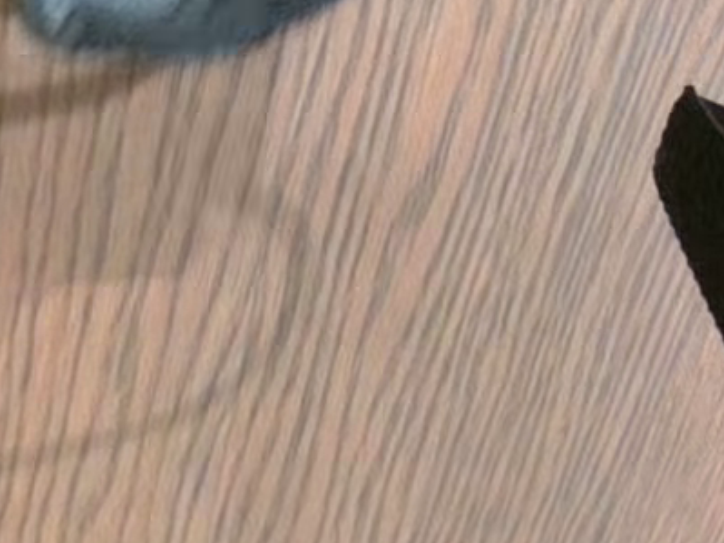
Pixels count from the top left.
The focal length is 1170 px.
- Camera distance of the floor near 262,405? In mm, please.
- 309 millimetres.
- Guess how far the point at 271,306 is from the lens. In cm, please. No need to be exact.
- 29 centimetres.
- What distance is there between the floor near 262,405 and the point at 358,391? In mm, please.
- 27 millimetres.
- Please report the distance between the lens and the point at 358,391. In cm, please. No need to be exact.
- 32 centimetres.
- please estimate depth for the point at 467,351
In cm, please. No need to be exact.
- 33 centimetres.
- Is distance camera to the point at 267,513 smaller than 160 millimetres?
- Nope.
